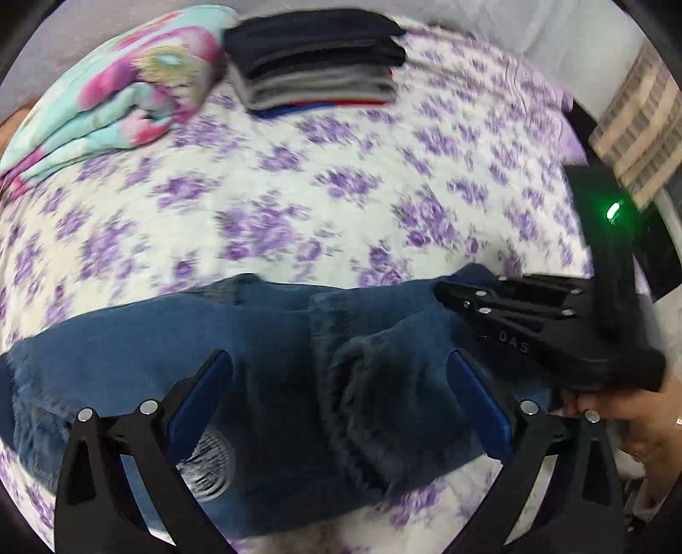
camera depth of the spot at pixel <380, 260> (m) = 0.214
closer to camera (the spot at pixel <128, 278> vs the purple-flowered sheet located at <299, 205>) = spot at pixel <128, 278>
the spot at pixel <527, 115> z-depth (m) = 0.474
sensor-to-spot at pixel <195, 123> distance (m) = 0.233
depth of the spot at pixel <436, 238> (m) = 0.232
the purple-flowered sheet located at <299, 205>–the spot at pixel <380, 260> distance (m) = 0.085
